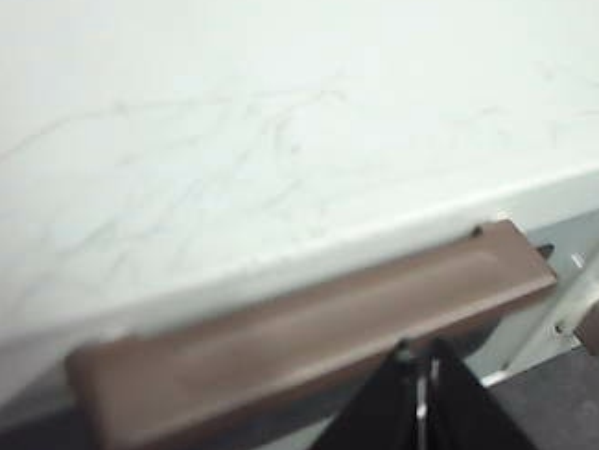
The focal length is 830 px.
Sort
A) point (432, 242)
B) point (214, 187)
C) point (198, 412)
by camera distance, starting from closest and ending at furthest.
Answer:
point (198, 412) < point (214, 187) < point (432, 242)

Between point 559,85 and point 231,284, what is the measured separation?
145 millimetres

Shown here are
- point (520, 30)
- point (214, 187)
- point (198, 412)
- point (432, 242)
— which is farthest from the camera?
point (520, 30)

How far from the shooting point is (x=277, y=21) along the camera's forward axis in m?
0.268

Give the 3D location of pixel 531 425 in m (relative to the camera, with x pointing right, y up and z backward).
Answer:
(0.122, -0.106, -0.439)

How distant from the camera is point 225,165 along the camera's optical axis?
224mm

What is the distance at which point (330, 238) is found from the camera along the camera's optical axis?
0.715 feet

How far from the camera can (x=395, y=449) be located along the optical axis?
97 millimetres

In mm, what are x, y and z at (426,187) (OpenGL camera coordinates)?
(36, 11, -236)

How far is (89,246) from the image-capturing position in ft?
0.657

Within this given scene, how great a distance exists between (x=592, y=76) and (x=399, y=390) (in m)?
0.223

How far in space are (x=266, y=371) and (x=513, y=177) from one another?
97 mm

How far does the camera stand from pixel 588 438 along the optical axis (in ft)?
1.452

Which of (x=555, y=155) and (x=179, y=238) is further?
(x=555, y=155)

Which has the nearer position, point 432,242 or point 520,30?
point 432,242

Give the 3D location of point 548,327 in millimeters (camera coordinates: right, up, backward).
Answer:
(117, -49, -387)

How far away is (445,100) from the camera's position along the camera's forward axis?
0.863 ft

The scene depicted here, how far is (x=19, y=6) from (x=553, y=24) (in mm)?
185

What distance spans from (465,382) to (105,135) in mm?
145

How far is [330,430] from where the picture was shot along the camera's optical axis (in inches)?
3.83

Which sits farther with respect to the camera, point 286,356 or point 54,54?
point 54,54

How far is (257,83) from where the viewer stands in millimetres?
247

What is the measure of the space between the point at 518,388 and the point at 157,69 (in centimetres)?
29.5
